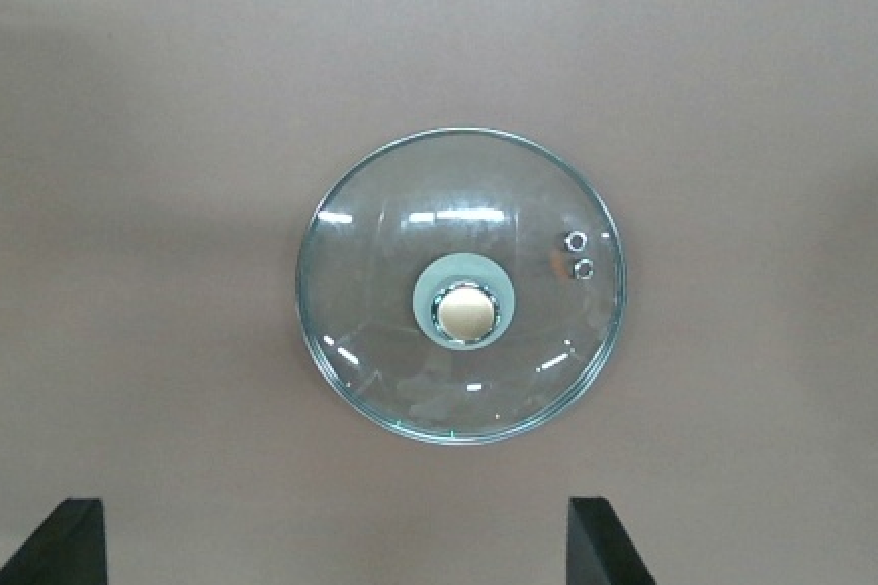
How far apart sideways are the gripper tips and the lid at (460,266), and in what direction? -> Right 2.4 inches
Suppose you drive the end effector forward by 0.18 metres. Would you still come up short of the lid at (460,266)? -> Yes
